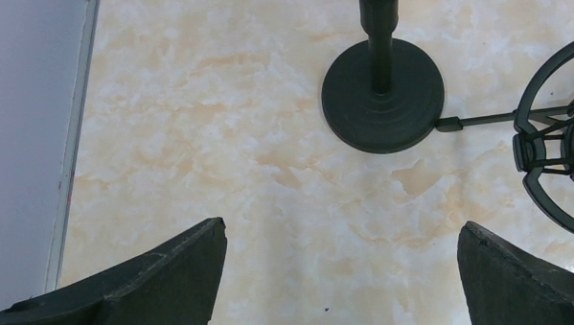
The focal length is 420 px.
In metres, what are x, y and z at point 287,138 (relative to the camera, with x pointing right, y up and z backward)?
(0.002, 0.022, -0.386)

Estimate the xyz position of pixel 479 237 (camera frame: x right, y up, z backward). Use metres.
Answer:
(0.059, -0.023, -0.119)

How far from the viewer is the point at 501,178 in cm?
32.9

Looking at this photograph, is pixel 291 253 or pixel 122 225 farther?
pixel 122 225

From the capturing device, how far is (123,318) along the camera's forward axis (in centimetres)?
8.4

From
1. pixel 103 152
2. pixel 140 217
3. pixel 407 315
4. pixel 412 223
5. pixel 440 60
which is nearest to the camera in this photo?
pixel 407 315

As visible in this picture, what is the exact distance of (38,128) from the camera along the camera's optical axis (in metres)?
0.453

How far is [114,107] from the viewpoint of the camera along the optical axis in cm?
44.1

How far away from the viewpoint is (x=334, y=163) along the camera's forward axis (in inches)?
14.48

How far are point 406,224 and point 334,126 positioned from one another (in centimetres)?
10.7

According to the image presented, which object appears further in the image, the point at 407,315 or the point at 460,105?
the point at 460,105

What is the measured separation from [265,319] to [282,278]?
1.41 inches

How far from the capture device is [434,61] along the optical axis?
37.4 centimetres

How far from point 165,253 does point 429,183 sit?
27.7cm

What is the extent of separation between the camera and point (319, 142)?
0.378m

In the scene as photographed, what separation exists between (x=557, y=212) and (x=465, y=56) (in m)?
0.240

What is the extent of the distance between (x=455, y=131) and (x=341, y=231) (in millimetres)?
133

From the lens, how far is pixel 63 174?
446mm

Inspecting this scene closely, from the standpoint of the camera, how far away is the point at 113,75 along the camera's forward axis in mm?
454

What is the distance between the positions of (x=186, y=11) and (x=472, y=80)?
30.1cm

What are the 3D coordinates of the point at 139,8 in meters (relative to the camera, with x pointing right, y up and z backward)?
(-0.157, 0.166, -0.474)

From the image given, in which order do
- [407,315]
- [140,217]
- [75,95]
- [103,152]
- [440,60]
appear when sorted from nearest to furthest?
1. [407,315]
2. [440,60]
3. [140,217]
4. [103,152]
5. [75,95]

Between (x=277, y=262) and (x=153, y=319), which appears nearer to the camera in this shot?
(x=153, y=319)
